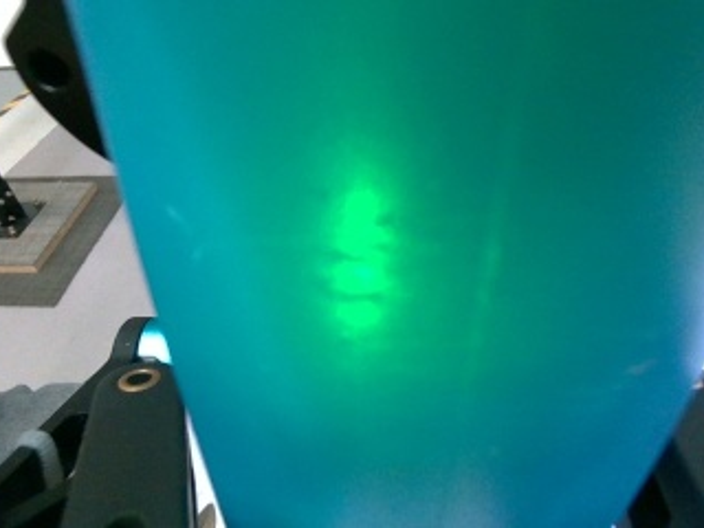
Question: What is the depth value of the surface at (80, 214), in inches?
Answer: 62.0 in or so.

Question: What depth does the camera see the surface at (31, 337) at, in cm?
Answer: The depth is 116.1 cm.

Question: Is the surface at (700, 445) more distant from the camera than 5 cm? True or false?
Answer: true

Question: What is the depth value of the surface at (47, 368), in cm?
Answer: Looks like 108.1 cm.

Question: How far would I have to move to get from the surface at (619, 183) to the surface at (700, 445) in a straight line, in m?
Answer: Looks like 0.048 m.

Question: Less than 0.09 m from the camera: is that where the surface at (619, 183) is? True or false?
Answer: true

